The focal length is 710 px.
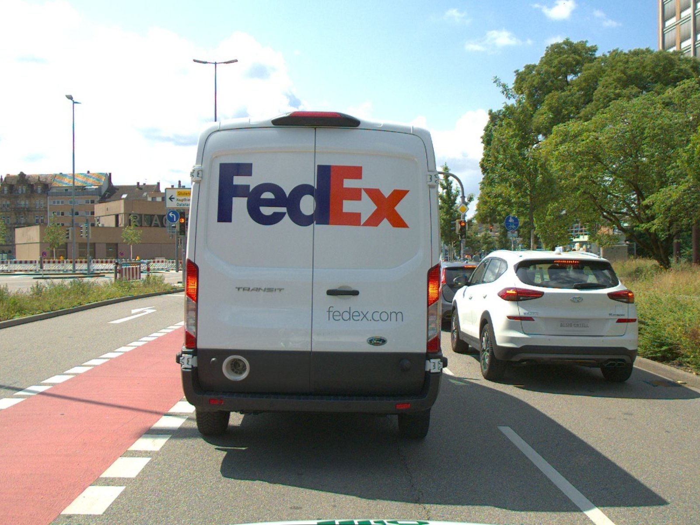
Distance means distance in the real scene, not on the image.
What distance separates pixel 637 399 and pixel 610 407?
0.61 meters

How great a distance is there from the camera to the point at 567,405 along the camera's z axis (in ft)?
25.1

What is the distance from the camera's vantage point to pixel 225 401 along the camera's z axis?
5.09m

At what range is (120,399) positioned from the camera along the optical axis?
296 inches

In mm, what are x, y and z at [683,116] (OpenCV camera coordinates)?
(14106, -5904, 30186)

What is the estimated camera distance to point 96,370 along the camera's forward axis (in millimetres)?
9290

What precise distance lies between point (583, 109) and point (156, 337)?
5375cm

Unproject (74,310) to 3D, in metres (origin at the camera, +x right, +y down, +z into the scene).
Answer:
(-6.96, 1.17, 17.72)

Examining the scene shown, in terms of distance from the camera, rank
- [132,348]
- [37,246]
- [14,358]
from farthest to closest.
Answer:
[37,246] → [132,348] → [14,358]

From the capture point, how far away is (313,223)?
517cm

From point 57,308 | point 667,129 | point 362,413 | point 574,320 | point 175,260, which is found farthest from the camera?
point 175,260

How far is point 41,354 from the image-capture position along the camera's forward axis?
10672mm

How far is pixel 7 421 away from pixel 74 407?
745 mm

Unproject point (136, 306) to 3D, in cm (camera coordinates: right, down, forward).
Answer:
(-620, 121, 2037)

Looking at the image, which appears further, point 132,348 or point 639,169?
point 639,169

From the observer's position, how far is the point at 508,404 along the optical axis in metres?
7.73

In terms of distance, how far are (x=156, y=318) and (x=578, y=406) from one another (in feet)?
38.0

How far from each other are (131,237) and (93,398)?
67.3 metres

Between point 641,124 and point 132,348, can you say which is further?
point 641,124

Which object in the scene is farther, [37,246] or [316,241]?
[37,246]

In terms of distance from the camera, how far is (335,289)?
5.17 metres

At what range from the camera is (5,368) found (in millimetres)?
9414

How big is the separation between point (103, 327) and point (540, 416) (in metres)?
10.4
